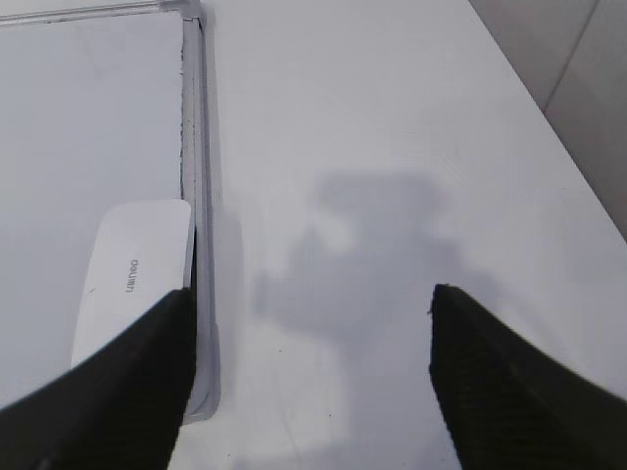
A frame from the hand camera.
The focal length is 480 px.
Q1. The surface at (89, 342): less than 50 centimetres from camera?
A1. Yes.

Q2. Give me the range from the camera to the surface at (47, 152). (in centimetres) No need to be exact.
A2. Approximately 41 centimetres.

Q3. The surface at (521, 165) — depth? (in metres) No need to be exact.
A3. Approximately 0.40 metres.

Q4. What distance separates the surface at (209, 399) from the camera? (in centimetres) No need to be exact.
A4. Approximately 28 centimetres.

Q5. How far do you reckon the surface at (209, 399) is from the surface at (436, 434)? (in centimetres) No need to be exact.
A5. Approximately 13 centimetres.

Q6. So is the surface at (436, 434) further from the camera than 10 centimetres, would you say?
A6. Yes.

